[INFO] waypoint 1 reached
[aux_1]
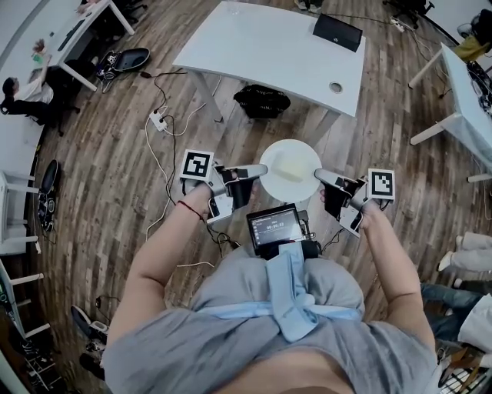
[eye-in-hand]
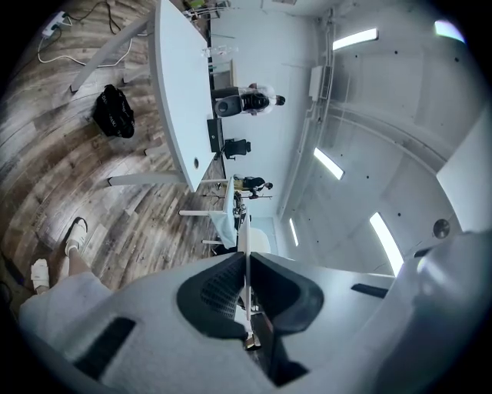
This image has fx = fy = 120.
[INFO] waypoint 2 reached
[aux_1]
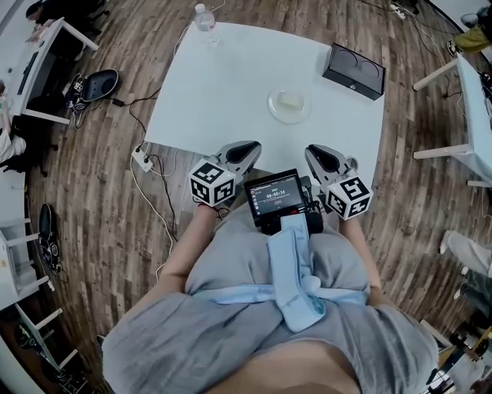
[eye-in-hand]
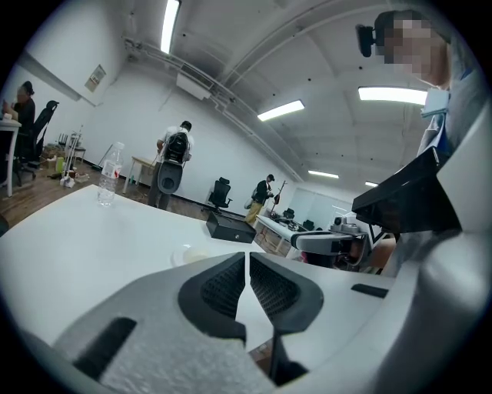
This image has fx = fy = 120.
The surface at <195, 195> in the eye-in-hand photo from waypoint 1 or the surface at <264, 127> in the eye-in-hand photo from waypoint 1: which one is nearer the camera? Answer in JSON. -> {"result": "surface at <195, 195> in the eye-in-hand photo from waypoint 1"}
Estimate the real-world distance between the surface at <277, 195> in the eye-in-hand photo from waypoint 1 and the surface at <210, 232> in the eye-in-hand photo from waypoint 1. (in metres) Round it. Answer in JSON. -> {"result_m": 3.4}
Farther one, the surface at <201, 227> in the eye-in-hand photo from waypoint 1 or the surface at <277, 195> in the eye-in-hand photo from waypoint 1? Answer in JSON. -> {"result": "surface at <277, 195> in the eye-in-hand photo from waypoint 1"}
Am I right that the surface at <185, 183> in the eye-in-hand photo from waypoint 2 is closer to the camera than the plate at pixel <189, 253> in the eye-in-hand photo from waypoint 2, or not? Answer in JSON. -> {"result": false}
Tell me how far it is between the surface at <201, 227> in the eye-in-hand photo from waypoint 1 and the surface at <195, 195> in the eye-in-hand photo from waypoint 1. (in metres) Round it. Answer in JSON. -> {"result_m": 0.7}
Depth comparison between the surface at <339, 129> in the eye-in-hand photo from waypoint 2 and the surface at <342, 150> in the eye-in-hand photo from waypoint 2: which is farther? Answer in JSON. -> {"result": "surface at <342, 150> in the eye-in-hand photo from waypoint 2"}
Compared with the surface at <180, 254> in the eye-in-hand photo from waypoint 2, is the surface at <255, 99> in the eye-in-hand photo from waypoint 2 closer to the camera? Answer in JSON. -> {"result": false}
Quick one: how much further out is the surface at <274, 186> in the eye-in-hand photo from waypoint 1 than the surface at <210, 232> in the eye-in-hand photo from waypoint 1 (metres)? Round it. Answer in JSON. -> {"result_m": 1.9}
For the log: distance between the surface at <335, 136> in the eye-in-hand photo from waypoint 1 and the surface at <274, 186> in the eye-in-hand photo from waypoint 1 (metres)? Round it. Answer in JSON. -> {"result_m": 2.9}
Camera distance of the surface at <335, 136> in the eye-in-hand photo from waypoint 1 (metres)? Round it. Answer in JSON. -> {"result_m": 2.6}
